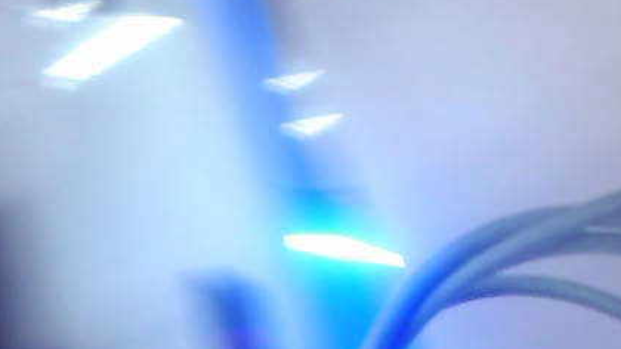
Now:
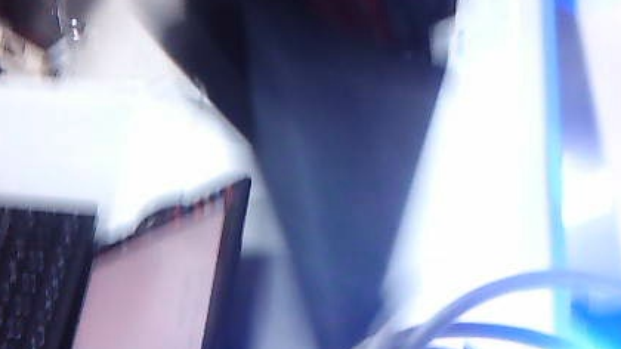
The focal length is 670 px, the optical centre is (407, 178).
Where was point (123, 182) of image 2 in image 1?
out of view
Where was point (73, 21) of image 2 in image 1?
out of view
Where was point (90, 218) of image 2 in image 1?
out of view
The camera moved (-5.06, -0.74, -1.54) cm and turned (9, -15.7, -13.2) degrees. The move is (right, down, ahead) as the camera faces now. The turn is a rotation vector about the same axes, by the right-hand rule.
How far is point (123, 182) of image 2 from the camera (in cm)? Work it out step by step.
In image 1: out of view, so can't triangulate
Depth by eye ≈ 66.4 cm
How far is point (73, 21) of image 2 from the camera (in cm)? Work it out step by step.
In image 1: out of view, so can't triangulate
Depth by eye ≈ 343.0 cm
